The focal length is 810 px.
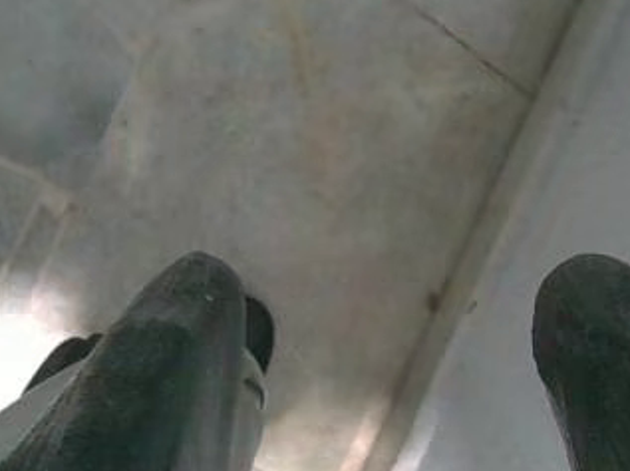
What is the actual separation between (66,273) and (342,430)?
252mm

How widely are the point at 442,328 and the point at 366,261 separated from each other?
82 mm

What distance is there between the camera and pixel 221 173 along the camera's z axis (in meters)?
0.637

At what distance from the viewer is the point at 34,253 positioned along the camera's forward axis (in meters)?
0.636

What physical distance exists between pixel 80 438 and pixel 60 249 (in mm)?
601

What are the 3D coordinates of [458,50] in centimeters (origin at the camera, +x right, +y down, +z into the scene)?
(11.2, -14.5, 63.7)

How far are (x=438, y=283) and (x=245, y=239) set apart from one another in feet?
0.515

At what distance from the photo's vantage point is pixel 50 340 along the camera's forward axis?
2.099ft

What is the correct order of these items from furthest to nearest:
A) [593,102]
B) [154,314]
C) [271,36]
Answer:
1. [271,36]
2. [593,102]
3. [154,314]

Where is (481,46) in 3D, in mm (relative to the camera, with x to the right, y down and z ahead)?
(130, -148, 637)

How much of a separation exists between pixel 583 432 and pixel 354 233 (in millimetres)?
557

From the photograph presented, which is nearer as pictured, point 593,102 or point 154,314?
point 154,314

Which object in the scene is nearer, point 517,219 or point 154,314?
point 154,314

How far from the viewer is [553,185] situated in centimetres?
54.5

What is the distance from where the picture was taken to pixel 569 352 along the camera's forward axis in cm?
8.9

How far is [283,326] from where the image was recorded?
0.645 m

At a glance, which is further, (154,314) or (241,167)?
(241,167)

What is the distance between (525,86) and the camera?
0.638 m

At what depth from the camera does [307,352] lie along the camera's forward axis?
0.646 meters

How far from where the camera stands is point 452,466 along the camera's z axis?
509 millimetres

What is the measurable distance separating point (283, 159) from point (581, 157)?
229mm

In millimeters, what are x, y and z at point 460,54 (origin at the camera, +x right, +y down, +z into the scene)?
(113, -141, 637)

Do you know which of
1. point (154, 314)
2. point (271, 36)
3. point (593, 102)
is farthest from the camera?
point (271, 36)
